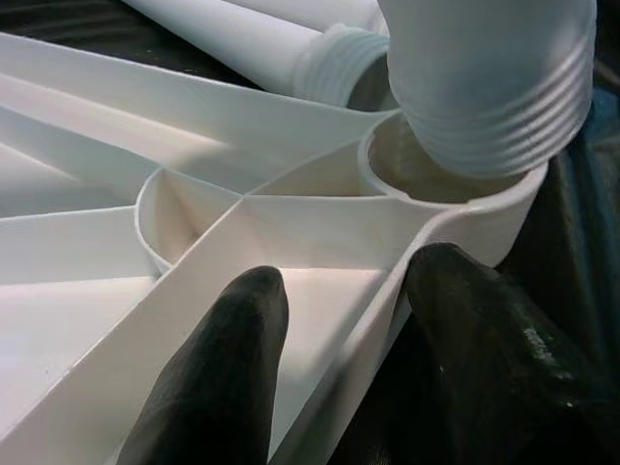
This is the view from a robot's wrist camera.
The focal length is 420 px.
[request] Okay, the point at 390,119 versus the point at 456,295: which one's closer to the camera?
[reply] The point at 456,295
[request] Quick one: depth of the point at 204,264?
[reply] Around 12.5 cm
[request] I need to know which is nearer the camera, the point at 155,182 or the point at 339,300.
[reply] The point at 339,300
[request] From the camera's point of view, is the point at 183,205 more than 7.3 cm away?
[reply] Yes
